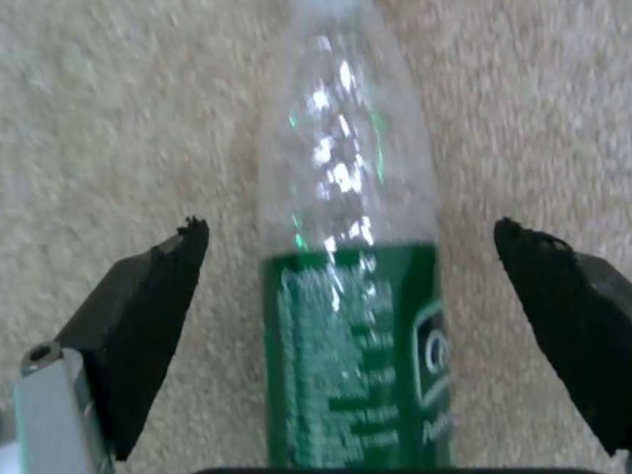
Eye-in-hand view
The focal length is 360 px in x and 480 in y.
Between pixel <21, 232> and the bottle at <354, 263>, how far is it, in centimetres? Straight line: 14.7 cm.
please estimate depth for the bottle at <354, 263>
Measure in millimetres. Maybe 106 mm.
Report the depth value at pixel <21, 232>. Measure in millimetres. The camera is 157 mm from pixel <21, 232>.
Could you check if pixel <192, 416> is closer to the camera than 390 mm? Yep
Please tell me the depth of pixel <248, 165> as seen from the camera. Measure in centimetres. Somewhere near 15.5 cm.
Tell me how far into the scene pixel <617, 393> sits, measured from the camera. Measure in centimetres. Maybe 7.7 cm.
